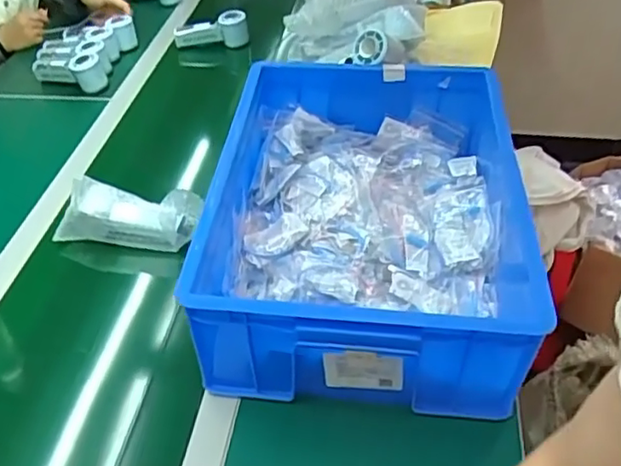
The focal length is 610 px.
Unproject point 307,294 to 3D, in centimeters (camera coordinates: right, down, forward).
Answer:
(-0.4, 7.1, 70.4)

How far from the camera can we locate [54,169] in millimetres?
1332

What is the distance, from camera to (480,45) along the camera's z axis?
117.1 centimetres

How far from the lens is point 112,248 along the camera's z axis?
856mm

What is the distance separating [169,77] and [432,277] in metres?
0.88

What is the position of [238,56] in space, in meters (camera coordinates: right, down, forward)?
(-0.151, -0.372, 1.274)

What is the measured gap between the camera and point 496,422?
64.3 cm

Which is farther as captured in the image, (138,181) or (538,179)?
(138,181)

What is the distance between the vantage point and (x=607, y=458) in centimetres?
37.5

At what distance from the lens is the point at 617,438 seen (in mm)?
372

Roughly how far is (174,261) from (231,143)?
19.7 cm

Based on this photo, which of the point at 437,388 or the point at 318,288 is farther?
the point at 318,288

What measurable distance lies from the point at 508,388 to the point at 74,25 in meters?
1.15

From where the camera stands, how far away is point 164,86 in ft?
4.54

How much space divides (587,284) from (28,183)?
122.1 centimetres

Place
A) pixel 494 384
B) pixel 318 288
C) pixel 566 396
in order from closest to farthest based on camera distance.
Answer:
pixel 494 384 < pixel 318 288 < pixel 566 396

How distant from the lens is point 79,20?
129.4 cm

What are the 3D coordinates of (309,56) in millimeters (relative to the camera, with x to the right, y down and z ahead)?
(-2, -302, 1040)

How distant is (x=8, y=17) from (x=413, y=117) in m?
0.94

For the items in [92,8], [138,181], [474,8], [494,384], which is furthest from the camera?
[138,181]

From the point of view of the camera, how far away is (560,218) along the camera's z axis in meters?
1.04

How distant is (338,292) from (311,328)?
0.435ft

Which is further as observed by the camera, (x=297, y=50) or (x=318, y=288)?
(x=297, y=50)
